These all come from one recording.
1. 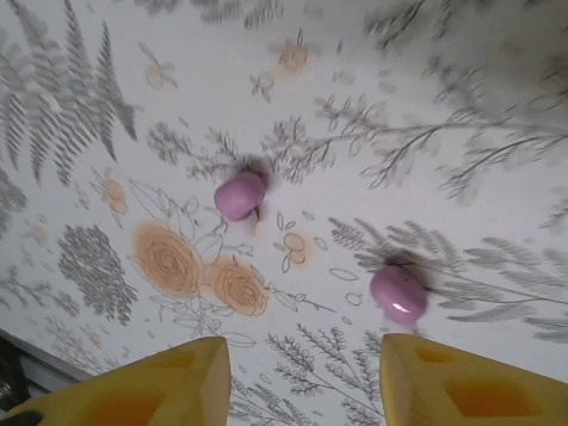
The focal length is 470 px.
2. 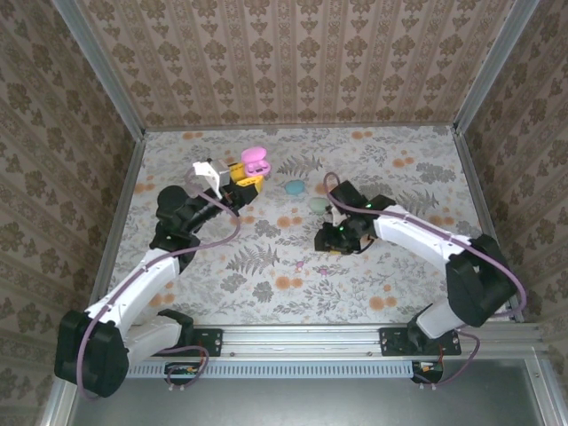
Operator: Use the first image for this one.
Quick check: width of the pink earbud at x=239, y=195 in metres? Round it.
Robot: Around 0.02m.
